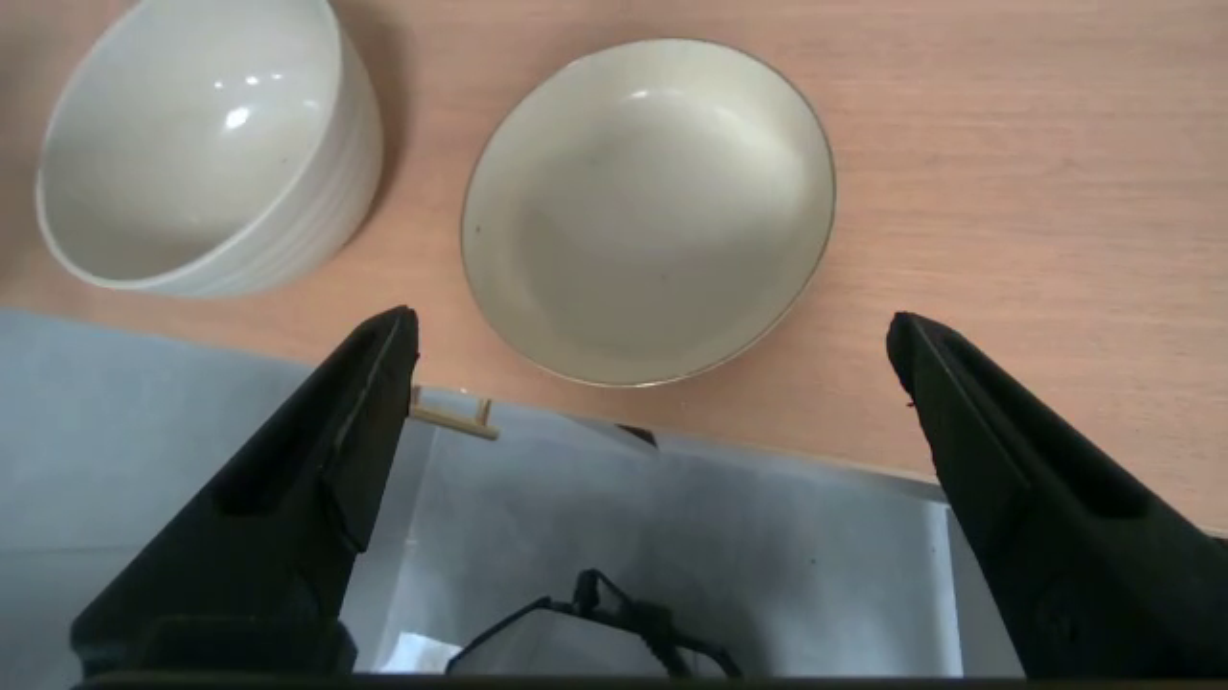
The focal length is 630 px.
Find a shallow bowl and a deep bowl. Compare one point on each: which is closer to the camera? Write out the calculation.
Shallow bowl: pixel (653, 211), depth: about 26.5 cm
Deep bowl: pixel (202, 142), depth: about 30.3 cm
Depths: 26.5 < 30.3
Closer to the camera: shallow bowl
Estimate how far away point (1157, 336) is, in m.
0.21
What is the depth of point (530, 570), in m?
1.02
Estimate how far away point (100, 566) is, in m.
0.62
